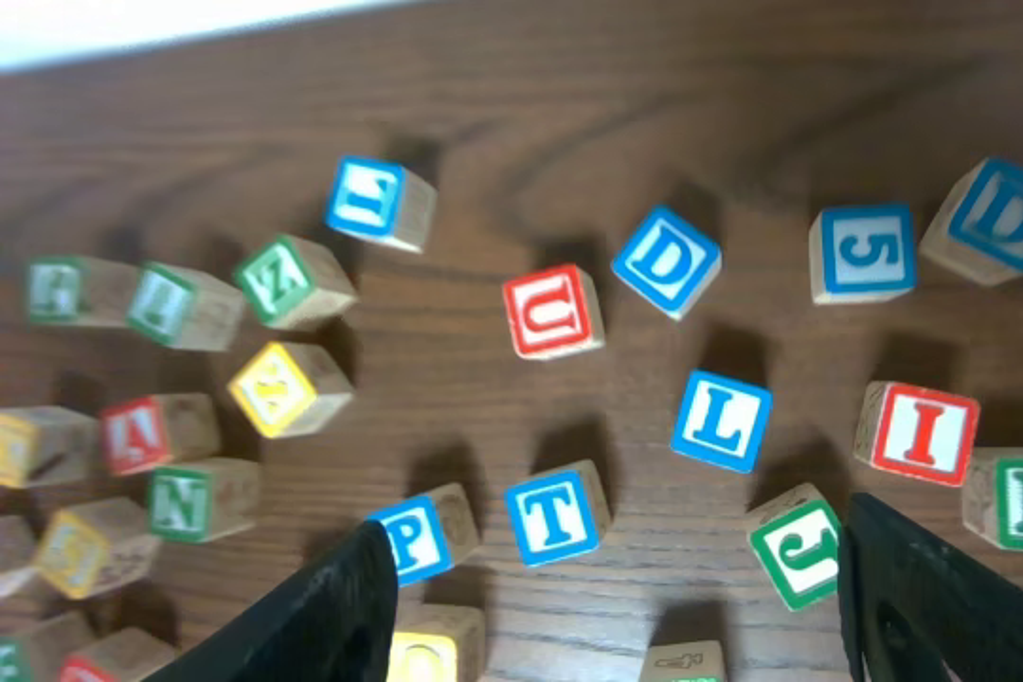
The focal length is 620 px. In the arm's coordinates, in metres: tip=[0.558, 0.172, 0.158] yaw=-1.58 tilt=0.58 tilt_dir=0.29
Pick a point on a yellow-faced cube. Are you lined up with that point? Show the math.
Yellow-faced cube: at (99, 546)
Going straight down, the gripper lands at: (676, 473)
Gap right in the image: about -0.249 m
Gap up in the image: about -0.035 m
Image right, in the arm's axes = (cos(yaw), sin(yaw)) = (cos(-1.58), sin(-1.58)) = (-0.009, -1.000)
Image up, in the arm's axes = (-sin(yaw), cos(yaw)) = (1.000, -0.009)
Move = gap right * image right + gap up * image up = -0.249 * (-0.009, -1.000) + (-0.035) * (1.000, -0.009) = (-0.033, 0.249) m
New position = tip + move = (0.558, 0.172) + (-0.033, 0.249) = (0.525, 0.421) m
Distance to move = sqrt((-0.033)^2 + 0.249^2) = 0.251 m
Lined up (within 0.02 m)? 0.251 >= 0.02, so no
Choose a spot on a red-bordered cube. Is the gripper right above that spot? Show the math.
Red-bordered cube: at (554, 311)
Going straight down, the gripper lands at: (676, 473)
Gap right in the image: about -0.044 m
Gap up in the image: about 0.062 m
Image right, in the arm's axes = (cos(yaw), sin(yaw)) = (cos(-1.58), sin(-1.58)) = (-0.009, -1.000)
Image up, in the arm's axes = (-sin(yaw), cos(yaw)) = (1.000, -0.009)
Move = gap right * image right + gap up * image up = -0.044 * (-0.009, -1.000) + 0.062 * (1.000, -0.009) = (0.062, 0.043) m
New position = tip + move = (0.558, 0.172) + (0.062, 0.043) = (0.620, 0.215) m
Distance to move = sqrt(0.062^2 + 0.043^2) = 0.075 m
Lined up (within 0.02 m)? 0.075 >= 0.02, so no
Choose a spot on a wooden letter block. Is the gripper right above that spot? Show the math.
Wooden letter block: at (292, 391)
Going straight down, the gripper lands at: (676, 473)
Gap right in the image: about -0.154 m
Gap up in the image: about 0.033 m
Image right, in the arm's axes = (cos(yaw), sin(yaw)) = (cos(-1.58), sin(-1.58)) = (-0.009, -1.000)
Image up, in the arm's axes = (-sin(yaw), cos(yaw)) = (1.000, -0.009)
Move = gap right * image right + gap up * image up = -0.154 * (-0.009, -1.000) + 0.033 * (1.000, -0.009) = (0.034, 0.154) m
New position = tip + move = (0.558, 0.172) + (0.034, 0.154) = (0.592, 0.326) m
Distance to move = sqrt(0.034^2 + 0.154^2) = 0.158 m
Lined up (within 0.02 m)? 0.158 >= 0.02, so no
